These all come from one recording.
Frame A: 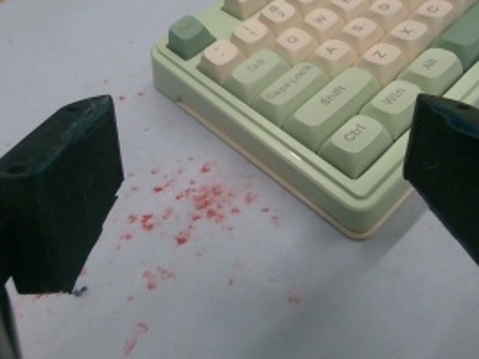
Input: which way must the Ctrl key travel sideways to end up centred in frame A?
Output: Left
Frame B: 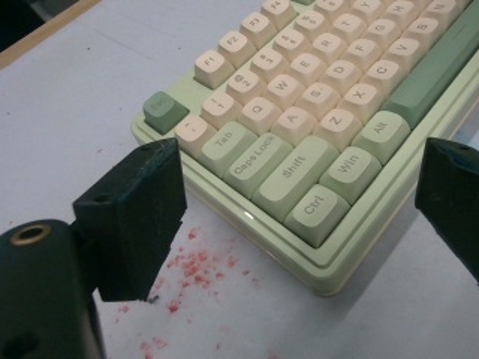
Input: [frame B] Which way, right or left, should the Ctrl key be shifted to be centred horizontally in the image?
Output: Left
